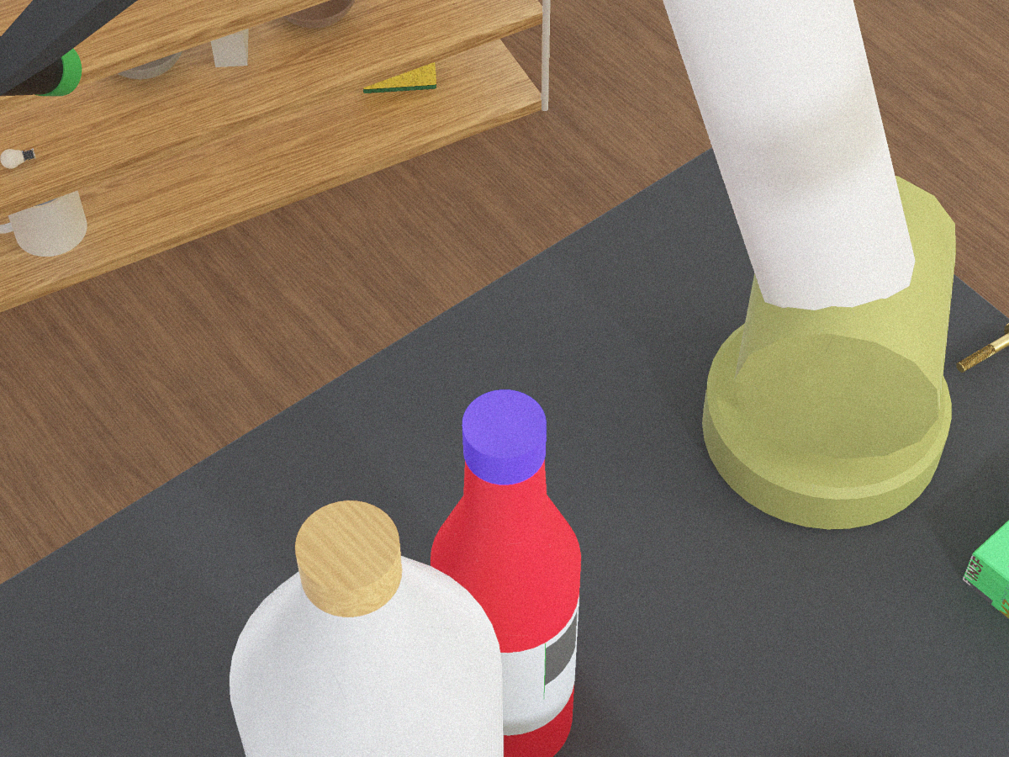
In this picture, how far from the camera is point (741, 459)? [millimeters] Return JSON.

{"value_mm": 868}

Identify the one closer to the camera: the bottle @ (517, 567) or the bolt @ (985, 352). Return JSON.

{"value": "bottle"}

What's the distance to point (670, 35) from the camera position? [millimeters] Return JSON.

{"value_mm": 2213}

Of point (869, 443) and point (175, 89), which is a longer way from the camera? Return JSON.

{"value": "point (175, 89)"}

